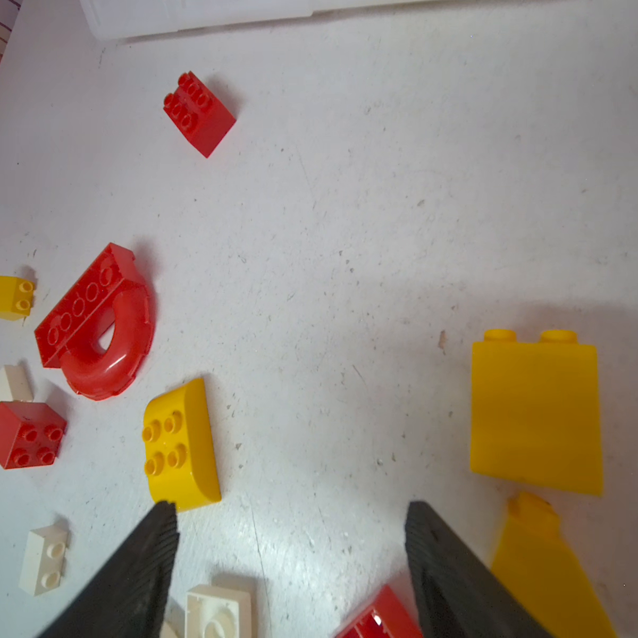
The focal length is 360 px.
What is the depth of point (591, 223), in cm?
13.7
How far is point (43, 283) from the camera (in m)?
0.34
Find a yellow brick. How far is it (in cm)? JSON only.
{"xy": [179, 466], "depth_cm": 18.4}
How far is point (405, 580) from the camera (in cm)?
14.2
